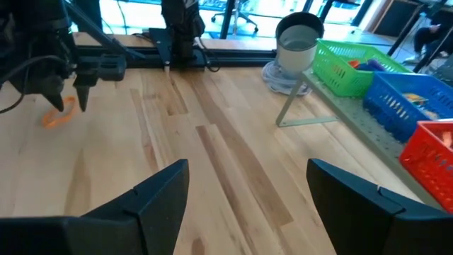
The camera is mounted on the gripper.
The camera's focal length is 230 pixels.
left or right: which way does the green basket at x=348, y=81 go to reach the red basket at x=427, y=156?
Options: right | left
right
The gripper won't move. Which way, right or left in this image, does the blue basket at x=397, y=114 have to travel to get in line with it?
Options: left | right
left
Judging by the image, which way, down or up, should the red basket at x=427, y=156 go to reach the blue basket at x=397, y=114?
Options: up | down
up
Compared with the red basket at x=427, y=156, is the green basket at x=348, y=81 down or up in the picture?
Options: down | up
up
